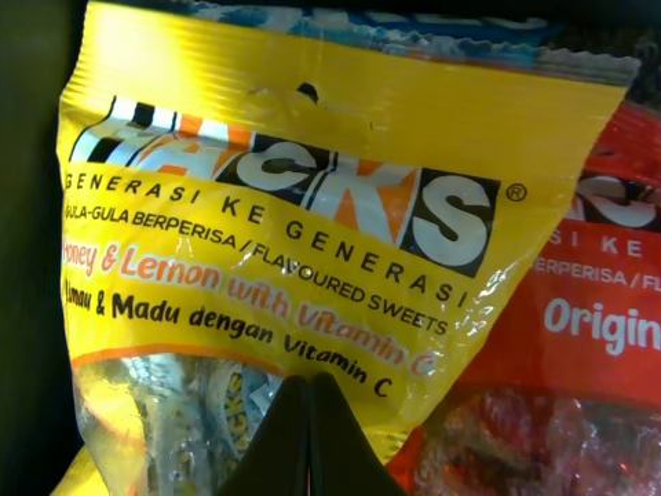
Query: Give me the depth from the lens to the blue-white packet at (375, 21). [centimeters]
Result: 9.2
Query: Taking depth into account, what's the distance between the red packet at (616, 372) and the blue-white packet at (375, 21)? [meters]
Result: 0.085
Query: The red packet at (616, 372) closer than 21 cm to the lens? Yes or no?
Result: Yes
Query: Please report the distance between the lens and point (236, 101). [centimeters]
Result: 9.0
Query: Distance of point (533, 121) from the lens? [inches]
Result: 3.2
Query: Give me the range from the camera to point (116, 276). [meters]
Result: 0.079
